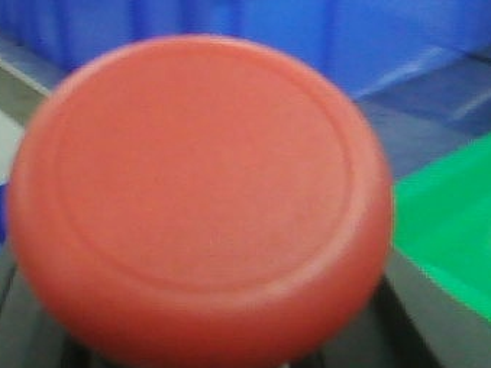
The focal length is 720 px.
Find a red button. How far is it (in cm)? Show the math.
Location: (202, 197)
Endpoints: (7, 207), (391, 207)
Span in pixels = 391 - 7 = 384 px
Actual span ~ 4.1 cm
Distance from the camera = focal length * actual span / span in pixels = 720 * 4.1 / 384 = 7.7 cm
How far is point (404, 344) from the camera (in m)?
0.085
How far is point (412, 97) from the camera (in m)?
0.614
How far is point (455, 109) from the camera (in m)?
0.588
